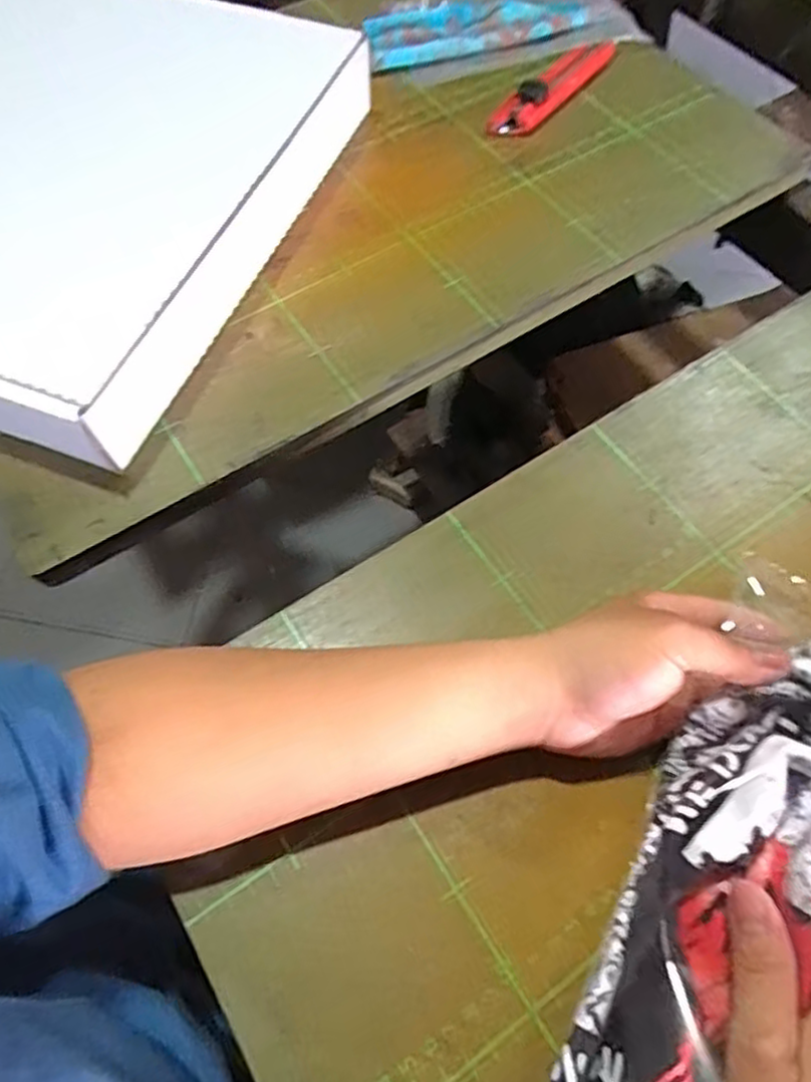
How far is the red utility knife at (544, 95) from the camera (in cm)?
53.5
